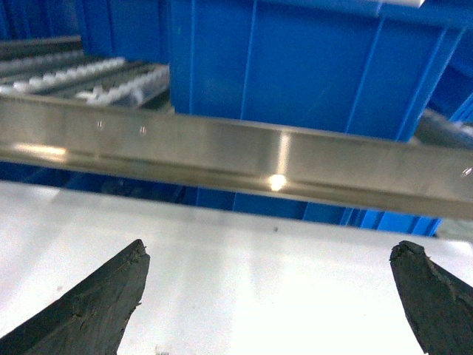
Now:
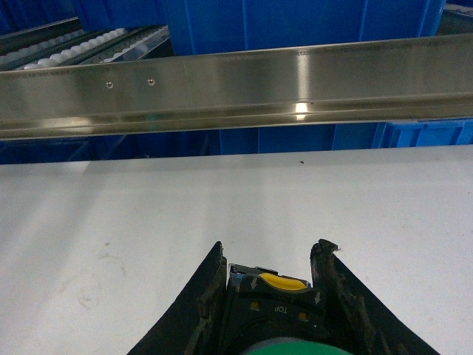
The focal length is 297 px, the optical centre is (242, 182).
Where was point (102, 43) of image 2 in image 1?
[100, 72]
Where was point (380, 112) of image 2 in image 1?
[353, 197]
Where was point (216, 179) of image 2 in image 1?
[187, 231]
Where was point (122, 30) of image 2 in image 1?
[122, 60]
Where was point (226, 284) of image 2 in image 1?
on the gripper
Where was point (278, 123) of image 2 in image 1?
[256, 190]
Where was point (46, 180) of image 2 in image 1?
[8, 202]
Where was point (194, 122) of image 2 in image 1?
[176, 174]
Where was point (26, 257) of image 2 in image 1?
out of view
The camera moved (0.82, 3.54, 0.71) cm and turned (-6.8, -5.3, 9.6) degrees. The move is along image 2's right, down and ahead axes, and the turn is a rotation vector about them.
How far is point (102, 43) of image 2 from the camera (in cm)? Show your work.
Match in image 1: (100, 72)
Lens distortion: small
With the camera's turn undone = (100, 72) rotated by (6.8, 5.3, -9.6) degrees = (108, 59)
Disparity in y = 59 - 43 = 16 px
Pixels from centre = 59 - 182 = -123 px
Depth = (focal length * move down - pixels from centre * move ahead) / disparity = (297 * 3.54 - (-123) * 0.71) / 16 = (1051.38 - (-87.33)) / 16 = 1138.71 / 16 = 71.2 cm
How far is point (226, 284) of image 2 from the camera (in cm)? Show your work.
Match in image 1: it moves with the camera, so can't triangulate
Depth by eye ≈ 8.3 cm
